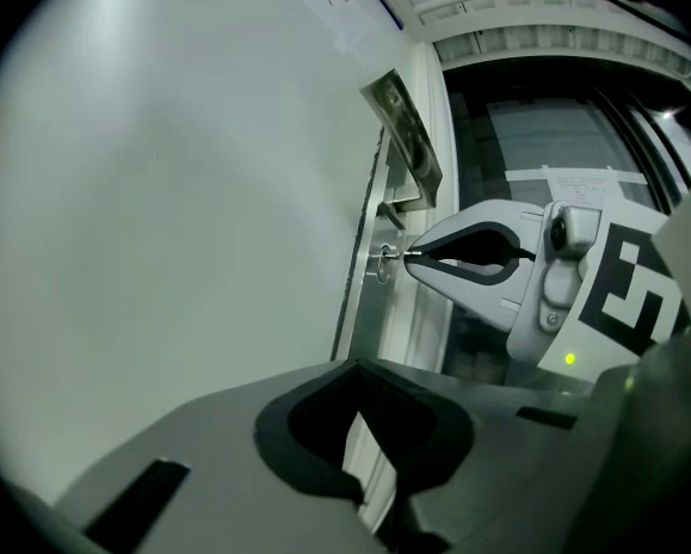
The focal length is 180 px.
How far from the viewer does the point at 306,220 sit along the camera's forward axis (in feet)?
0.403

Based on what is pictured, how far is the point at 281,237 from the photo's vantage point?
4.33 inches

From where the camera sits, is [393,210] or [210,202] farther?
[393,210]

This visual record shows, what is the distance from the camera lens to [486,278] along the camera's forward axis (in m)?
0.107

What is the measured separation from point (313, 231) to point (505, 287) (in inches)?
5.58

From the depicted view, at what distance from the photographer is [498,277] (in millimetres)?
101

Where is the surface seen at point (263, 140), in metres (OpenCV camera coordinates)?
(-0.053, -0.085, 0.092)

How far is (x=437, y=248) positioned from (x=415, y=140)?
0.283ft

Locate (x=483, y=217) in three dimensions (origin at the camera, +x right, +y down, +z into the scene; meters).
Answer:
(0.107, -0.046, 0.113)

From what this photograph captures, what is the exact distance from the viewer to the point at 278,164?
0.336 feet

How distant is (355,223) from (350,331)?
98 mm

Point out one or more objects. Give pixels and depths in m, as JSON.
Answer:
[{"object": "lock", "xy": [384, 262], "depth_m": 0.180}]

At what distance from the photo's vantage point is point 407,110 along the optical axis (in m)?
0.087

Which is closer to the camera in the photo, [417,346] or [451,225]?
[451,225]

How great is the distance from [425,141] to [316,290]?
0.141m

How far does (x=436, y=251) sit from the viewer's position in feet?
0.451

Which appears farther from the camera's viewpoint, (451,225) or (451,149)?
(451,149)

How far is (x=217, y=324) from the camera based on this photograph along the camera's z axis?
84 millimetres
